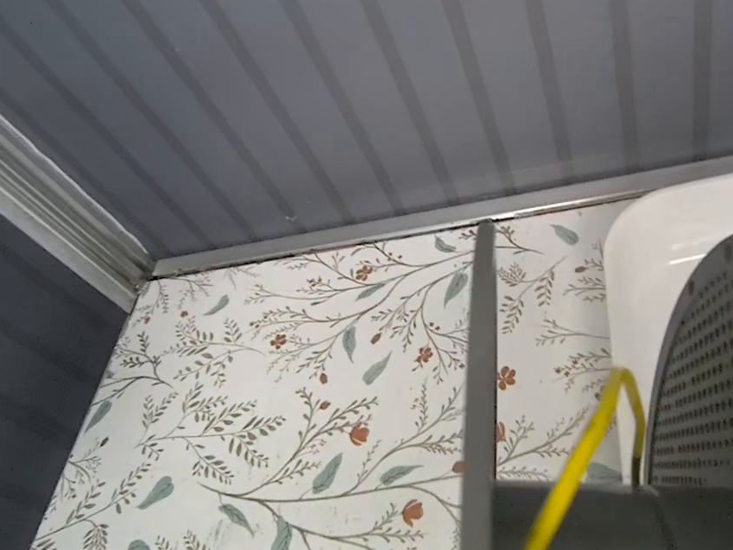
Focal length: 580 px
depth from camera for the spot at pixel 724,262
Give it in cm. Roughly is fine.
roughly 13 centimetres

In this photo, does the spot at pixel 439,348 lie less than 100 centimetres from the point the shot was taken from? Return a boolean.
true

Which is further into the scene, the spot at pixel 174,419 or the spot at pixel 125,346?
the spot at pixel 125,346

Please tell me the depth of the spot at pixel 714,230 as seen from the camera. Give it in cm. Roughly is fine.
roughly 37 centimetres

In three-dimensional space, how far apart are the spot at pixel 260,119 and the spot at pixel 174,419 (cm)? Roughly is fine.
roughly 25 centimetres

